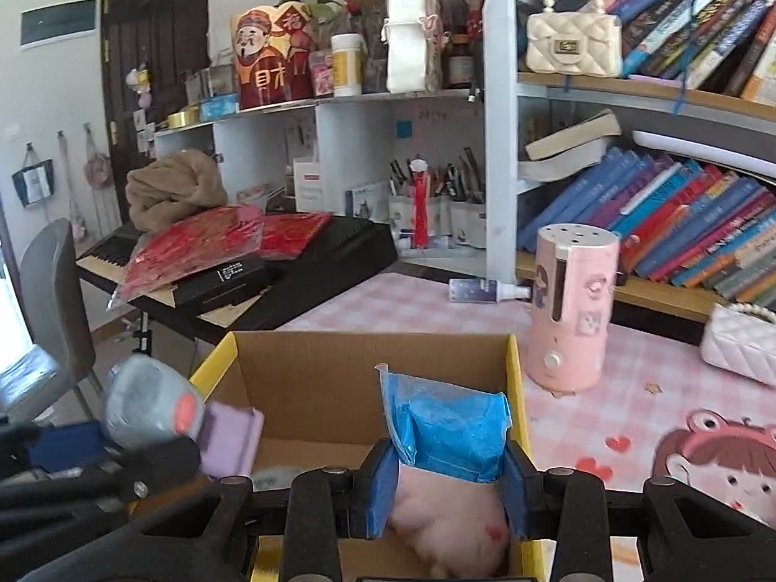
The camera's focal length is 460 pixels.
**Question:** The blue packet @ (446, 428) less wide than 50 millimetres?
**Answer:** yes

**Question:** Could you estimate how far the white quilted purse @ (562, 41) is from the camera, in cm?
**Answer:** 49.4 centimetres

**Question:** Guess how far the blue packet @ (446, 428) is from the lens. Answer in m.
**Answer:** 0.137 metres

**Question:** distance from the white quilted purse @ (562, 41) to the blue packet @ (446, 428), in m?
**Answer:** 0.567 metres

